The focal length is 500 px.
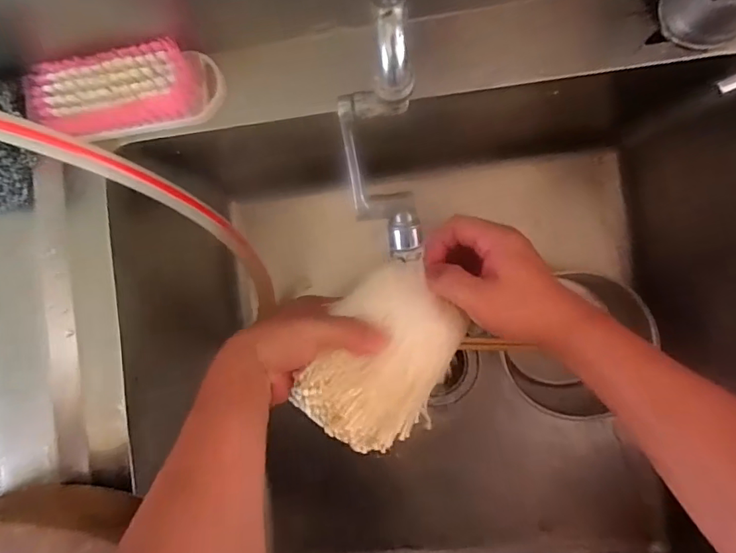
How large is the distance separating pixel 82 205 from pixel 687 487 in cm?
47.0

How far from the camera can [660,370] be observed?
0.319 m

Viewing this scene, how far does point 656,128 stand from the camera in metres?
0.536

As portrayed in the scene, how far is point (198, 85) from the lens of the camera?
0.367 metres

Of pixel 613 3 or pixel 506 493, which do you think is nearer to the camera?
pixel 613 3

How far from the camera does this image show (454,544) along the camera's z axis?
68.6 centimetres

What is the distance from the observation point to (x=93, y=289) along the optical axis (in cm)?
39.4

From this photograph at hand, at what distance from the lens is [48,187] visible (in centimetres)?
37.8

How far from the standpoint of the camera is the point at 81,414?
39.0 cm

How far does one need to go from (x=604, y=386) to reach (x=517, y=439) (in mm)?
396

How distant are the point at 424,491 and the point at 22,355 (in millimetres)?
525

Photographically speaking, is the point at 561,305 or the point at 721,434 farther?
the point at 561,305

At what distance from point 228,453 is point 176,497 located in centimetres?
3.8

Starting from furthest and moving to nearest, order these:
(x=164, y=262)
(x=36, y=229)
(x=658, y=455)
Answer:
(x=164, y=262) → (x=36, y=229) → (x=658, y=455)

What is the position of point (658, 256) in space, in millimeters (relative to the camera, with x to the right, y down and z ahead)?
(328, -23, 579)

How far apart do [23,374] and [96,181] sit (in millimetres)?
167

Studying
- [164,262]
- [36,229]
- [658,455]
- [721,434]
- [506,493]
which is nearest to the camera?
[721,434]

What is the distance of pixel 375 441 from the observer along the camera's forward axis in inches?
15.17

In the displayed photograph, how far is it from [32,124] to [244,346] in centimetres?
22.2

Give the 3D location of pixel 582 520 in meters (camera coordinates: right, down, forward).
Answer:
(0.270, 0.306, 0.658)

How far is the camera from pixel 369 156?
1.985 feet

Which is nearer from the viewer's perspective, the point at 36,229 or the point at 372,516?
the point at 36,229

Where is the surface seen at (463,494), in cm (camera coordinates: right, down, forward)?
(12.9, 29.5, 70.2)
